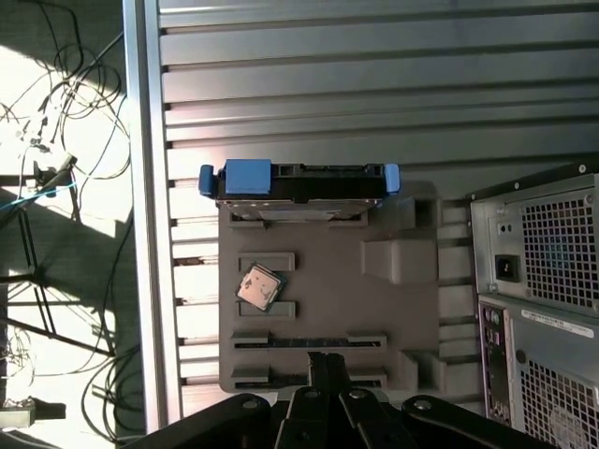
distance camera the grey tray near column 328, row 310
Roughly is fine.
37 cm
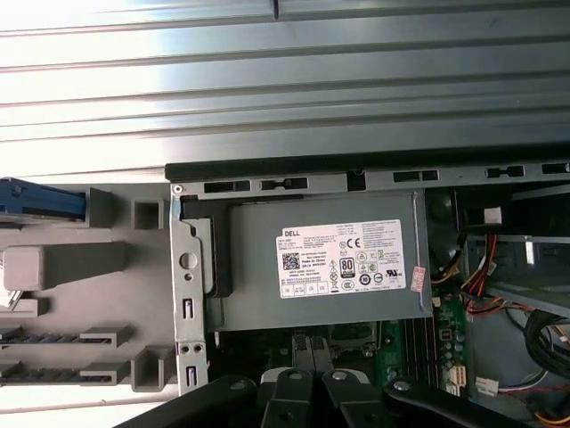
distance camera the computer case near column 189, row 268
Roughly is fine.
20 cm
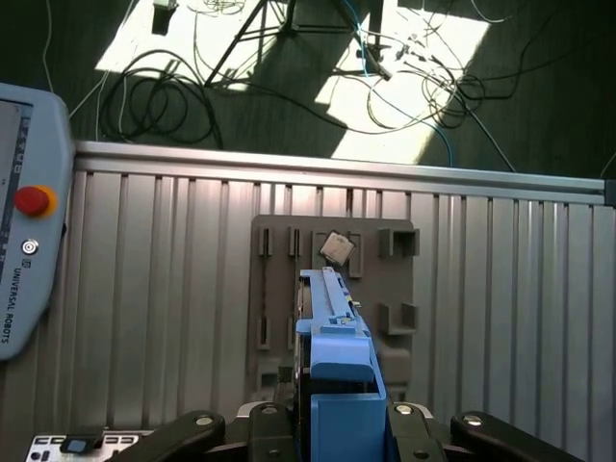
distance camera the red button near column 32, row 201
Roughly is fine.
39 cm
